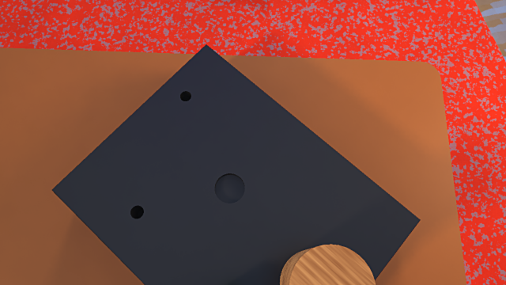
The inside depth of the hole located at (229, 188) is 4 mm.
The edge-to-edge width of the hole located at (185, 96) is 8 mm.
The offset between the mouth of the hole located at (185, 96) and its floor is 9 mm.
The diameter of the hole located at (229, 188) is 20 mm.
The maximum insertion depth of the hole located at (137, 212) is 17 mm.
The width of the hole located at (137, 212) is 9 mm.
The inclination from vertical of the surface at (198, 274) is 90 deg.
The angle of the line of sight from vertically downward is 17 deg.
